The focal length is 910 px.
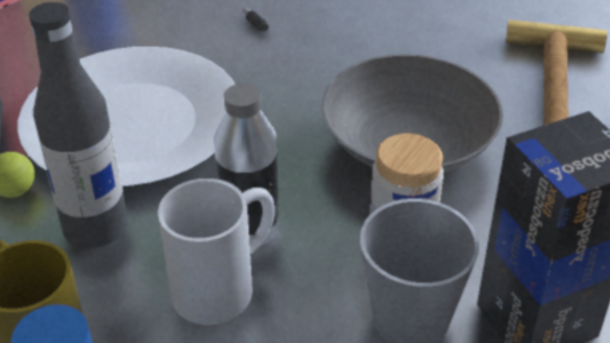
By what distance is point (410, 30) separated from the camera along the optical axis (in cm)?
107.5

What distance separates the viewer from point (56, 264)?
71.2 cm

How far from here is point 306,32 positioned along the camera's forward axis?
3.517 ft

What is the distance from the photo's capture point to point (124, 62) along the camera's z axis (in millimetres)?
1007

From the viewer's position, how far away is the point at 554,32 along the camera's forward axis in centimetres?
102.5

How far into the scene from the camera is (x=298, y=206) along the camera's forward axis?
0.86m
